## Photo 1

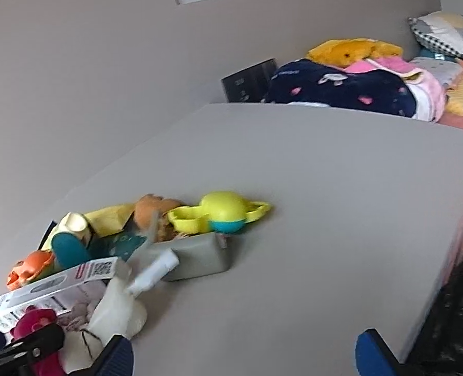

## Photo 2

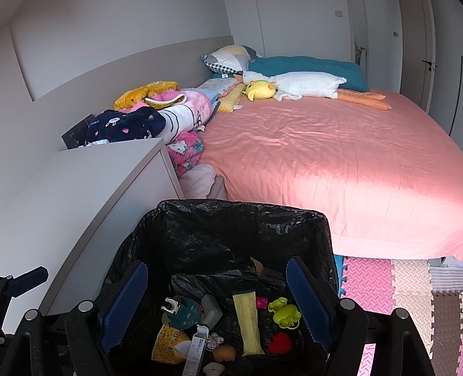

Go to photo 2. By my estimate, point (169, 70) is 116cm from the camera.
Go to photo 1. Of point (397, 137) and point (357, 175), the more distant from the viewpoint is point (397, 137).
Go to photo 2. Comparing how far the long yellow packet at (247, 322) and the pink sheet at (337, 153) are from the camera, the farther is the pink sheet.
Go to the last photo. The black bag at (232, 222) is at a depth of 37cm.
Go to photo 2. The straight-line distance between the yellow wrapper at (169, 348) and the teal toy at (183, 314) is 8cm.
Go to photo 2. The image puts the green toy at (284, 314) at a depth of 36cm.
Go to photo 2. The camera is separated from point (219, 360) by 31cm.
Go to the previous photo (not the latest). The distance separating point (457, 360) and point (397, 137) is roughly 29cm.
